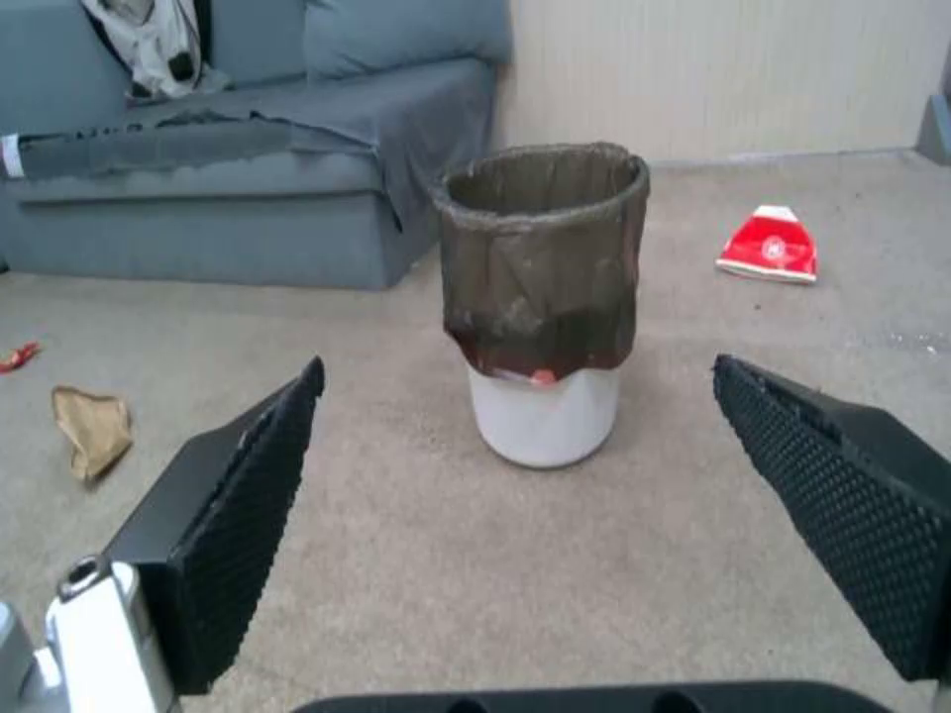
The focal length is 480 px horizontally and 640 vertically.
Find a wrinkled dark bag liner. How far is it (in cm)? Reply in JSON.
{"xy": [540, 221], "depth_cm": 41.5}
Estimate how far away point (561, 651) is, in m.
0.41
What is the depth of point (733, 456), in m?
0.55
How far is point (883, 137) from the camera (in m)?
1.36
